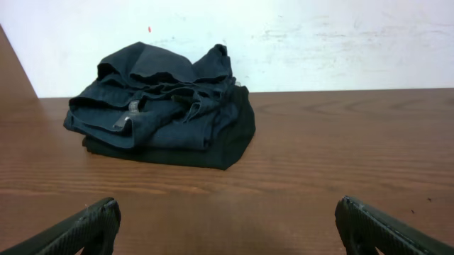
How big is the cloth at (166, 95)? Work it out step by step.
True size ≈ 22.7 cm
Edges: (80, 94), (227, 97)
Size in pixels = √((227 − 80)² + (97 − 94)²) = 147 px
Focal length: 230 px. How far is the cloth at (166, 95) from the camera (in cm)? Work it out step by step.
Distance from the camera = focal length × true size ÷ size in pixels = 230 × 22.7 ÷ 147 = 35.5 cm
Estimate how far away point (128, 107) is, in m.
0.36
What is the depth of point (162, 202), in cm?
31.1
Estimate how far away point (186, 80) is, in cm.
39.8
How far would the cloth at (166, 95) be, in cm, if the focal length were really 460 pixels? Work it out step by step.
Distance from the camera = focal length × true size ÷ size in pixels = 460 × 22.7 ÷ 147 = 71.0 cm
